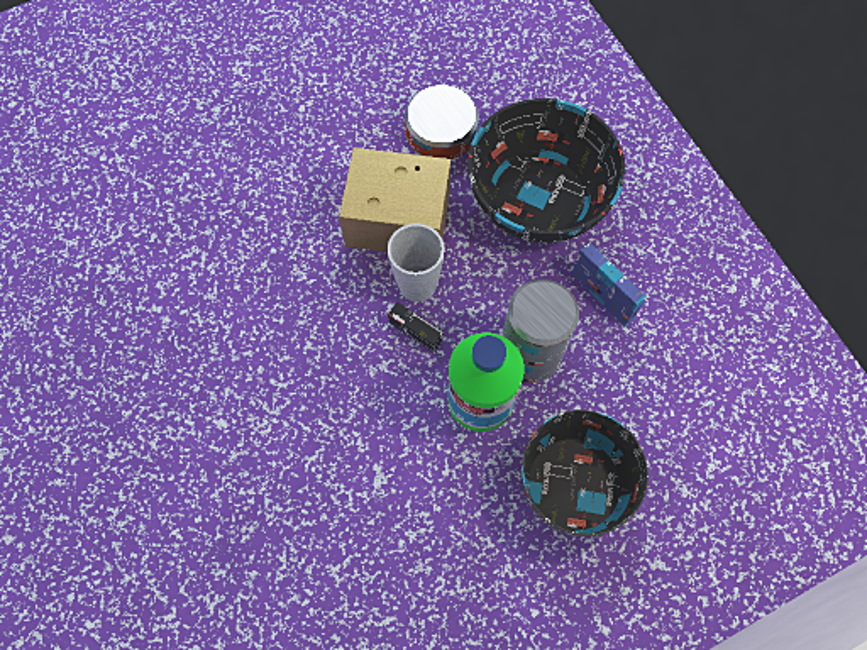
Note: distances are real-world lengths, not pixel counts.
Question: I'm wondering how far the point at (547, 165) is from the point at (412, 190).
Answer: 0.178 meters

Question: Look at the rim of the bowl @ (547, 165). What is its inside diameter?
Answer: 0.158 meters

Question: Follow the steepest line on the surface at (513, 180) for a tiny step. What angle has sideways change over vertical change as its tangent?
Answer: 90 degrees

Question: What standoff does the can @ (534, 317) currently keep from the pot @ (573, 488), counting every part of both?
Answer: 0.052 meters

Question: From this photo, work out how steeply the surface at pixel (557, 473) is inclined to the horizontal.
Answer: 0 degrees

